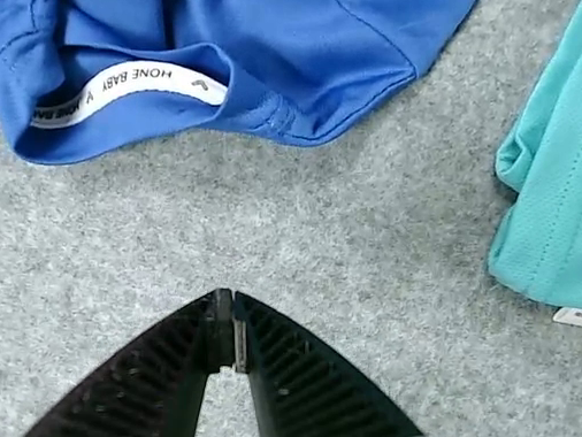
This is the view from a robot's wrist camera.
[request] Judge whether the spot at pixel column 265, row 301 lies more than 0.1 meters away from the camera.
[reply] yes
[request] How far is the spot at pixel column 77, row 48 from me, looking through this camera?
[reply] 0.155 meters
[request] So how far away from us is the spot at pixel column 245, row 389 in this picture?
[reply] 0.203 meters
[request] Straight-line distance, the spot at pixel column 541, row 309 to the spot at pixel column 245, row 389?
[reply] 0.109 meters
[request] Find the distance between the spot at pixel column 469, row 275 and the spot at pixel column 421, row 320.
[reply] 0.023 meters
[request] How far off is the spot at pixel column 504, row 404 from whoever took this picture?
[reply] 0.192 meters
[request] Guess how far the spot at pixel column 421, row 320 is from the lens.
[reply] 0.190 meters
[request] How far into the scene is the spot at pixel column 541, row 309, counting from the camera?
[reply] 0.184 meters
